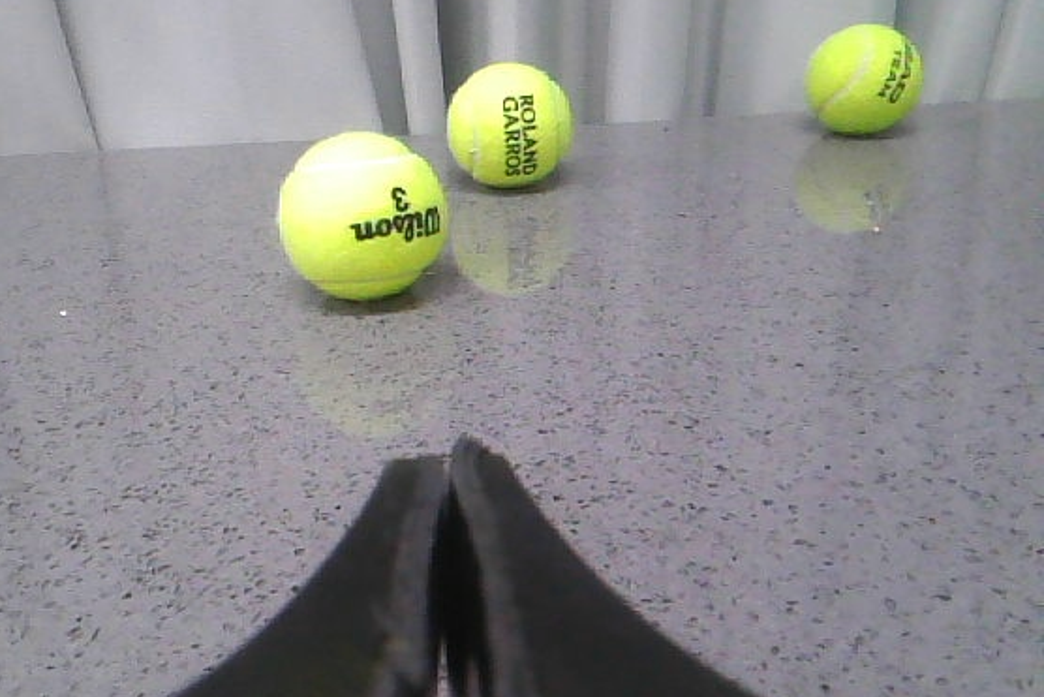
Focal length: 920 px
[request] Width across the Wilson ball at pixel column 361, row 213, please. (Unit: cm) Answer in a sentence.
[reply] The width of the Wilson ball at pixel column 361, row 213 is 6.7 centimeters.
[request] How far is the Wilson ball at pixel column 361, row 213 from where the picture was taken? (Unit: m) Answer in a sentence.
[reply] The distance between the lens and the Wilson ball at pixel column 361, row 213 is 0.345 meters.
